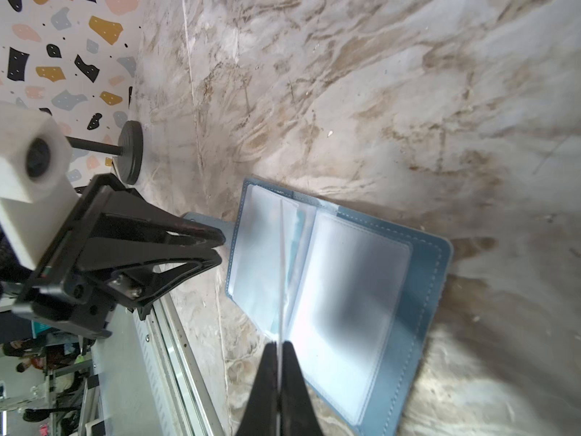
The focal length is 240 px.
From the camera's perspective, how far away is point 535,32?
9.6cm

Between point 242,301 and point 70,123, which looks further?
point 70,123

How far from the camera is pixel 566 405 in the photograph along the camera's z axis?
0.293ft

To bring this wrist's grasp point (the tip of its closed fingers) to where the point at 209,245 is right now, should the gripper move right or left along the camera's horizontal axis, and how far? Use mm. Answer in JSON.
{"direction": "left", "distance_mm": 56}

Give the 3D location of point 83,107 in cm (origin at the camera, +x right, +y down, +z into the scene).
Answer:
(-45.2, -22.6, 50.6)

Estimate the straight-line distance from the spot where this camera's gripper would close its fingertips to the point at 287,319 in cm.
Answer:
7.2

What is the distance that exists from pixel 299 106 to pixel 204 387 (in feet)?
0.91

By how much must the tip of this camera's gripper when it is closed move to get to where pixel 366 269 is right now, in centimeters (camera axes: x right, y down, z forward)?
(4.4, -2.5, 3.1)

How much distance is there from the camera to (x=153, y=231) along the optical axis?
0.586 ft

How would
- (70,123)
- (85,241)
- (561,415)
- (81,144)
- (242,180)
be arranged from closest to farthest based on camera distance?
(561,415), (85,241), (242,180), (81,144), (70,123)

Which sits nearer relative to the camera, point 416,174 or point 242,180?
point 416,174

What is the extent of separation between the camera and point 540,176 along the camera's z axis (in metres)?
0.09

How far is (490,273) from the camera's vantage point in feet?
0.34

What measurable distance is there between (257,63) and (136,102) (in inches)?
14.92

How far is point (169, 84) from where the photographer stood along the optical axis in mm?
343

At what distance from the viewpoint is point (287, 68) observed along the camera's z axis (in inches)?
7.21

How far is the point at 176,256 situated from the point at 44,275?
6.9 centimetres

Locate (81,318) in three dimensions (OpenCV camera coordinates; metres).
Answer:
(-0.135, 0.060, 0.151)

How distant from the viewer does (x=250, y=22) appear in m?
0.22

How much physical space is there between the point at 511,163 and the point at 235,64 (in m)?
0.22

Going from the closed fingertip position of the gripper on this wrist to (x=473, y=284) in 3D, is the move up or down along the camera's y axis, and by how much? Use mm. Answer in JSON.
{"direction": "up", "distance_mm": 24}

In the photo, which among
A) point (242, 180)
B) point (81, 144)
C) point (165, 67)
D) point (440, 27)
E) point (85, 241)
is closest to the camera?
point (440, 27)

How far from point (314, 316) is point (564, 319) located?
102 mm

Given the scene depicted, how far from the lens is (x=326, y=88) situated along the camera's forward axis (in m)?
0.16

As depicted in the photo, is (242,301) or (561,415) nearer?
(561,415)

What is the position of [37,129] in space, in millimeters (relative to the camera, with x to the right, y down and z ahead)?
(-117, -38, 106)
